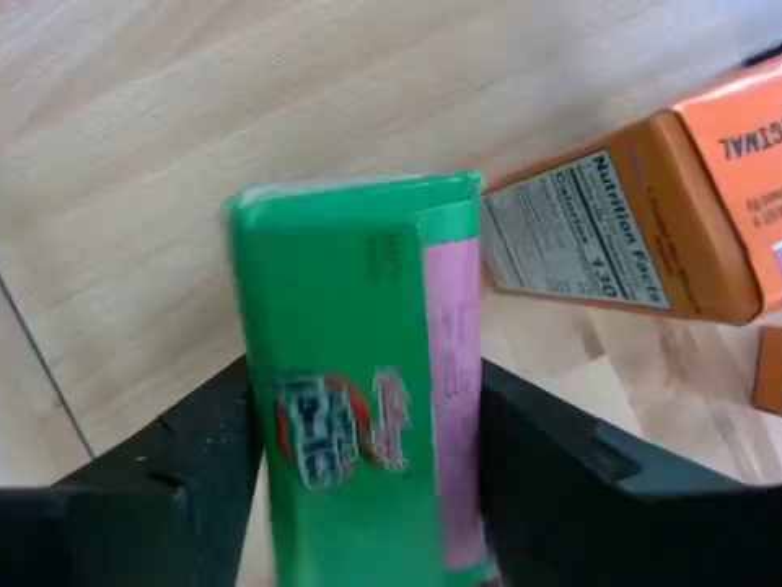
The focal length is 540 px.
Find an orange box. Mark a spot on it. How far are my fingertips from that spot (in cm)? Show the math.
Where the fingertips would meet: pixel (372, 383), depth ≈ 10.9 cm
Orange box: pixel (676, 220), depth ≈ 9.7 cm
Forward = object depth - fingertip depth = 9.7 - 10.9 = -1.2 cm
Right of the fingertips ≈ 5.4 cm
Down from the fingertips ≈ -3.1 cm
Total distance = √(forward² + right² + down²) = √((-1.2)² + 5.4² + (-3.1)²) = 6.3 cm
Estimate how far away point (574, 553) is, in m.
0.067
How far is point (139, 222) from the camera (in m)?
0.211
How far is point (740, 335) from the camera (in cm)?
26.5
